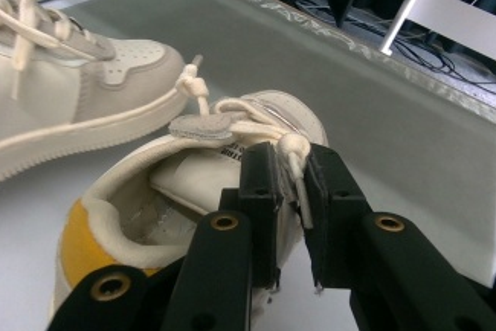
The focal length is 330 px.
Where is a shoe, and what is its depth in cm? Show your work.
Pixel: (49, 92)
Opposite edges: (11, 3), (64, 154)
Apparent span = √((64 - 11)² + (154 - 3)²) = 160 px
Actual span ≈ 6.9 cm
Depth = focal length × actual span / apparent span = 330 × 6.9 / 160 = 14.2 cm
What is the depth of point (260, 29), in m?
0.372
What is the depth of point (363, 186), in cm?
25.0
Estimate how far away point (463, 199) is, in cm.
26.4
